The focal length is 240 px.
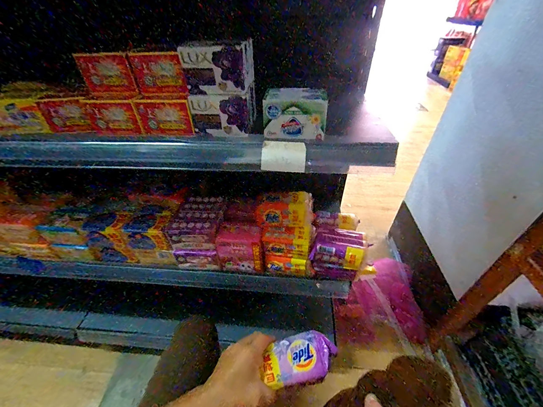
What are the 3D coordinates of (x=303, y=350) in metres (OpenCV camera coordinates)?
(0.049, 0.225, 0.372)

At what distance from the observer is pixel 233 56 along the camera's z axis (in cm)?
34.0

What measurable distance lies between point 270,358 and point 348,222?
431mm

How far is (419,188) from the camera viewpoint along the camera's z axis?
1.050m

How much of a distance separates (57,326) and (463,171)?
1462 mm

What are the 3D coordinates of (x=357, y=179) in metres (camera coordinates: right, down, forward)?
(0.637, -0.179, 1.801)

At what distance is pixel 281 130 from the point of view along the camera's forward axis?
38.6 cm

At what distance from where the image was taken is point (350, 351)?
0.957 metres

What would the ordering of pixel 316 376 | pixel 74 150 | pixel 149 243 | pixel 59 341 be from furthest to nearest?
pixel 59 341 → pixel 149 243 → pixel 74 150 → pixel 316 376

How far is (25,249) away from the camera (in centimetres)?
64.0

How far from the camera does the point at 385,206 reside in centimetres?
157.2

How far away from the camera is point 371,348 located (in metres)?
0.927

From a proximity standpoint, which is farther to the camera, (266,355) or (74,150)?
(74,150)

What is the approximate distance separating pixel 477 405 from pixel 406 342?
0.234 metres

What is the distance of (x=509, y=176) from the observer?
62.2 centimetres

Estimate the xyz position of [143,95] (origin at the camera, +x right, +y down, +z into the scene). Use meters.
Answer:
(-0.211, -0.178, 0.401)

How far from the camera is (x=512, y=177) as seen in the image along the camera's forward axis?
612mm

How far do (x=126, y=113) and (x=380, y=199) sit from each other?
156.5cm

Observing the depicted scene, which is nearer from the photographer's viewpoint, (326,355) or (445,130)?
(326,355)

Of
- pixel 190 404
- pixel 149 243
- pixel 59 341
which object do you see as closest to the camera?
pixel 190 404

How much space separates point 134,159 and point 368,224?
143.8 cm

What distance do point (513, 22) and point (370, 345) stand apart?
1079 mm
